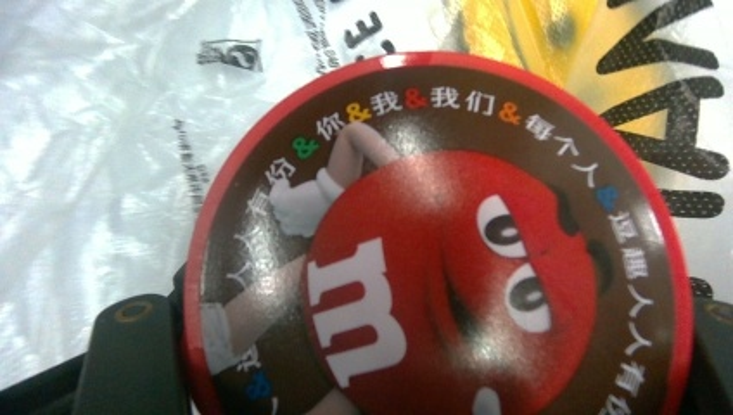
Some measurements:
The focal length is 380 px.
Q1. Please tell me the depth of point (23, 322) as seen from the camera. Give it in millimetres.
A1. Looks like 106 mm.

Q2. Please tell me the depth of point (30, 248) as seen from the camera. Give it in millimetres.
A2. Looks like 105 mm.

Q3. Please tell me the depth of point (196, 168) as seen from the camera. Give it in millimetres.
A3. Looks like 122 mm.

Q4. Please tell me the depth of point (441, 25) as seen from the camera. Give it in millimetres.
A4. Looks like 133 mm.

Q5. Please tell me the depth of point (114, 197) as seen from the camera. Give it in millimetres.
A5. Looks like 114 mm.

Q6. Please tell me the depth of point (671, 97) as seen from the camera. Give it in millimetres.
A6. Looks like 83 mm.

